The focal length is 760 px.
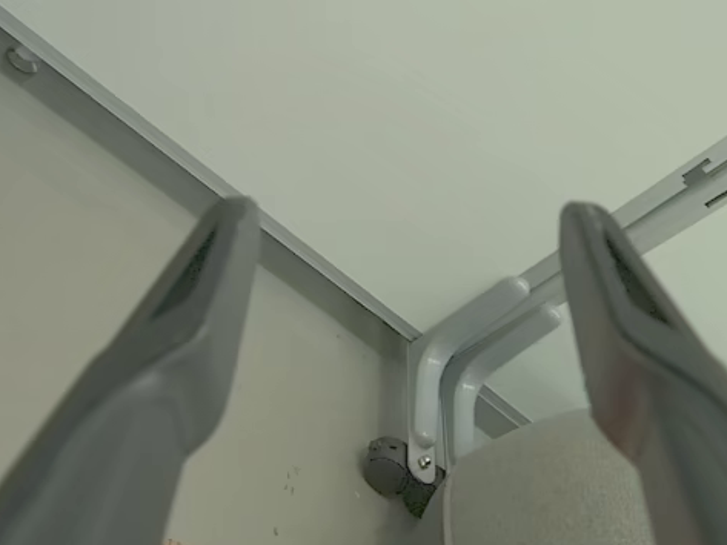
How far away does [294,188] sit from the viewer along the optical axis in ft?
2.830

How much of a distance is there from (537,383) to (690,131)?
41.2 centimetres

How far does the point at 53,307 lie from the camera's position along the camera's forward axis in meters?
0.701

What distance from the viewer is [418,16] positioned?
0.722 meters

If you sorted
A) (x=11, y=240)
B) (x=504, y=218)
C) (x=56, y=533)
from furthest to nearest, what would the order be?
(x=504, y=218), (x=11, y=240), (x=56, y=533)

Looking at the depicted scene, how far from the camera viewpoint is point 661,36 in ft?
2.378

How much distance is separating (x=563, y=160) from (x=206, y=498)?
0.503 metres

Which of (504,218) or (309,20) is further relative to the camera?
(504,218)

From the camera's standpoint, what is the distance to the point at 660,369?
7.8 centimetres

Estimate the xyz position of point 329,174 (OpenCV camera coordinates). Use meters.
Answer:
(-0.037, -0.112, 0.846)

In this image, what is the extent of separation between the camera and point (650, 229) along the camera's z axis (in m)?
0.877

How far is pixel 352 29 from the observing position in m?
0.733

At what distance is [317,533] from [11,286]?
0.383 m

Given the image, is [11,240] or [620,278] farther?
[11,240]

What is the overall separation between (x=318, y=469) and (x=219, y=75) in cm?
43.5

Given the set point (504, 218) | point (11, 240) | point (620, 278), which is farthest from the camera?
point (504, 218)

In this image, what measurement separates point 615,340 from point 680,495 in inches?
0.74

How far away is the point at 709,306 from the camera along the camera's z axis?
3.105ft

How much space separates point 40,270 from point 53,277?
0.012m

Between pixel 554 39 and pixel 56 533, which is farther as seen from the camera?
pixel 554 39

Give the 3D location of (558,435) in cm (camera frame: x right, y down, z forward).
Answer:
(18.9, 15.6, 74.2)

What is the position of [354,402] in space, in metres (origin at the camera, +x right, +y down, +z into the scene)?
(-0.010, 0.158, 0.949)

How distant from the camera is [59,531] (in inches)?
2.61
